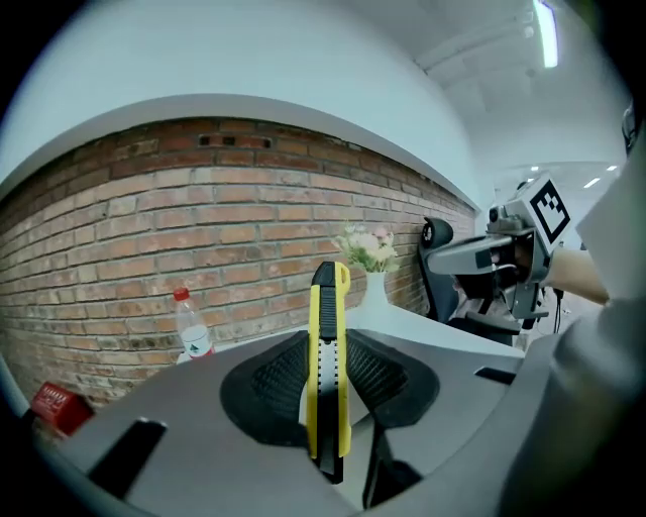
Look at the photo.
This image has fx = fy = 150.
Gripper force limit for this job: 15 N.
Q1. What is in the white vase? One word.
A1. Flowers

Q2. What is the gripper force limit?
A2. 15 N

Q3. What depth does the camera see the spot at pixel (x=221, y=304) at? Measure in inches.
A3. About 15.1 inches

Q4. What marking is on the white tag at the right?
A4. It has a black and white square marker pattern.

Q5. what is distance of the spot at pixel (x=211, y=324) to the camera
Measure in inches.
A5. About 14.5 inches

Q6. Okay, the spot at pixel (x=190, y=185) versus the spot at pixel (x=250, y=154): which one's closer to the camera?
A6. The spot at pixel (x=190, y=185)

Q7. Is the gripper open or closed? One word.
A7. Closed

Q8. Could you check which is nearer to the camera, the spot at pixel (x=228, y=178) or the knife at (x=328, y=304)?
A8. The knife at (x=328, y=304)

